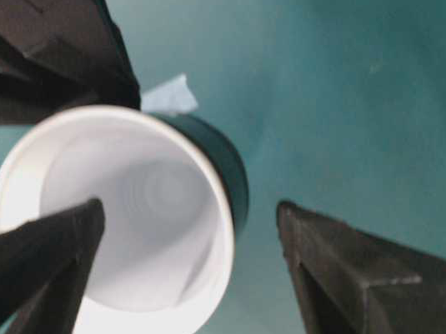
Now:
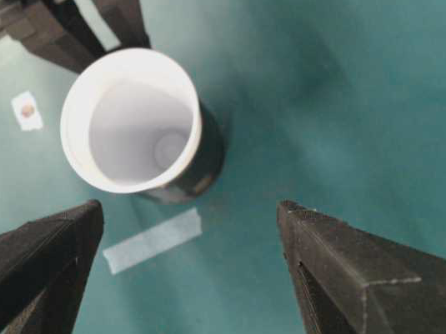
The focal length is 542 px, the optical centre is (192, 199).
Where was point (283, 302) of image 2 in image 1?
out of view
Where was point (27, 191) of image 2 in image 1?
out of view
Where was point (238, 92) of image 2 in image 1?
[250, 103]
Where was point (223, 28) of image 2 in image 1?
[229, 8]
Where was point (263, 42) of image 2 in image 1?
[284, 32]
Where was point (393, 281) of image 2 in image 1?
on the gripper
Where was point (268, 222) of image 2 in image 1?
[287, 271]
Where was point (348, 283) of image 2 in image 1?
on the gripper
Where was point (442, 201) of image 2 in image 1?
out of view
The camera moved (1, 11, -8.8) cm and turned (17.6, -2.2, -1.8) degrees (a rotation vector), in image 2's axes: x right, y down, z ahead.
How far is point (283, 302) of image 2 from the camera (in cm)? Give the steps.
Same point in image 1: out of view, so can't triangulate
Depth: about 33.7 cm
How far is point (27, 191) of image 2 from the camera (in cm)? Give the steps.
Same point in image 1: out of view, so can't triangulate
Depth: about 39.1 cm
